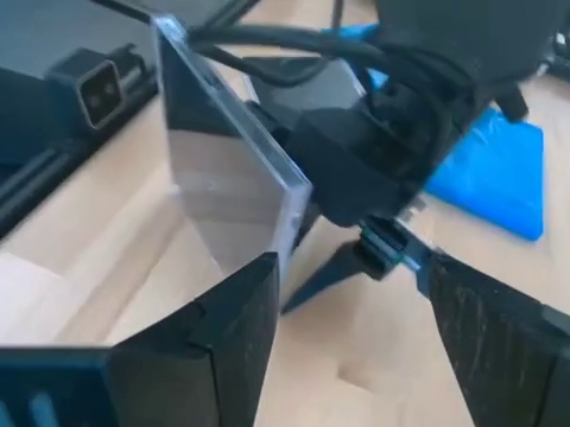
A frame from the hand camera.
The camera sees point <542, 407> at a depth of 5.8 centimeters.
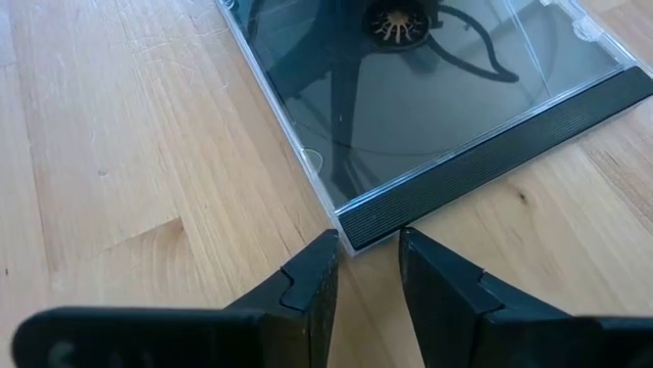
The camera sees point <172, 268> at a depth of 11.0 centimeters.
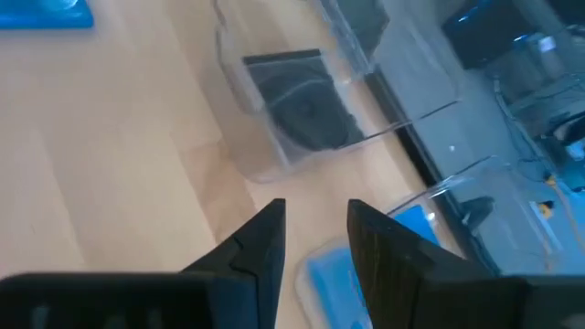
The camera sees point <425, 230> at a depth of 34.8 centimeters.
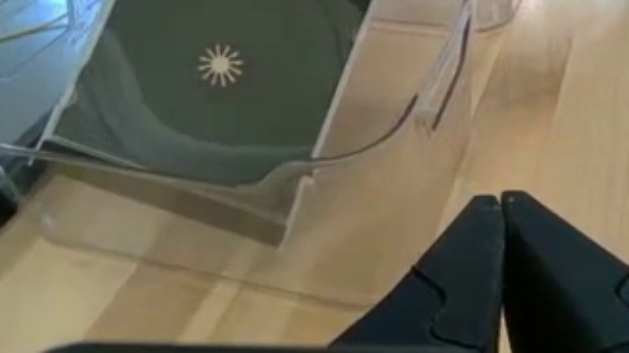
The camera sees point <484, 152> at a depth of 34.5 centimeters.
